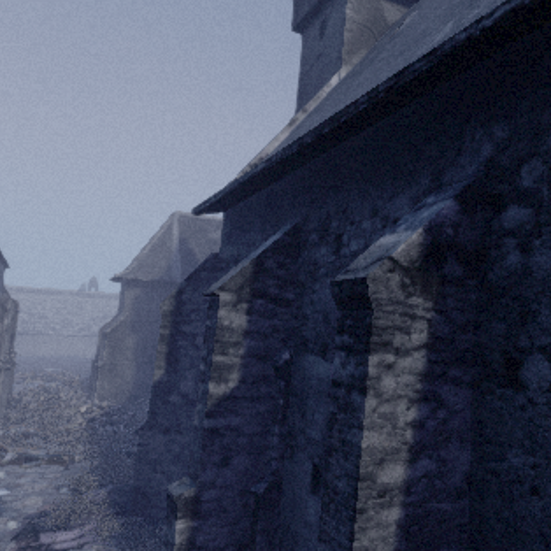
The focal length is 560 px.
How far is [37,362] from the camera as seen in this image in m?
67.9

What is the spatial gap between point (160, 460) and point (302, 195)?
723 cm

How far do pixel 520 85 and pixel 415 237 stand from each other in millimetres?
1625

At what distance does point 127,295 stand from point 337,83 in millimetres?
23914

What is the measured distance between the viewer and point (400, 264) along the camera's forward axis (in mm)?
4592

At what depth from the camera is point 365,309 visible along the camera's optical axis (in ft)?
15.1

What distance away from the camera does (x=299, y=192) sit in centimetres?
920

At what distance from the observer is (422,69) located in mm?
5195

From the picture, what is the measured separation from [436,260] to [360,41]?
11.5 m

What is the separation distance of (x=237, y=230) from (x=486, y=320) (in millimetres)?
8186

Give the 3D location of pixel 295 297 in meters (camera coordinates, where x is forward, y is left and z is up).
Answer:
(8.87, -0.39, -0.33)

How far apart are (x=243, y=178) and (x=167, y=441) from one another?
635 centimetres

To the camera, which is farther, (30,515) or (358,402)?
(30,515)

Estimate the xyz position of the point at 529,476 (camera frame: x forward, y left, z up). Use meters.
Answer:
(4.04, -1.95, -1.54)

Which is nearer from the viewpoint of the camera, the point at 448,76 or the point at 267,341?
the point at 448,76

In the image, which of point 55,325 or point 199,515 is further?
point 55,325

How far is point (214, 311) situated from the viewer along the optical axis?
865 cm

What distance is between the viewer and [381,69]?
8.94 meters

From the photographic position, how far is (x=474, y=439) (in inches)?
184

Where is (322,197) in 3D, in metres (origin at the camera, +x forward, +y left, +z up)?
(8.32, -0.75, 1.17)

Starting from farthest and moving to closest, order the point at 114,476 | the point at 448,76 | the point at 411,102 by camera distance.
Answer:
1. the point at 114,476
2. the point at 411,102
3. the point at 448,76

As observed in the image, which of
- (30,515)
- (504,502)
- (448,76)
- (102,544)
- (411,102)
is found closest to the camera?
(504,502)

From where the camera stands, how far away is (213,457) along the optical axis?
8296 millimetres
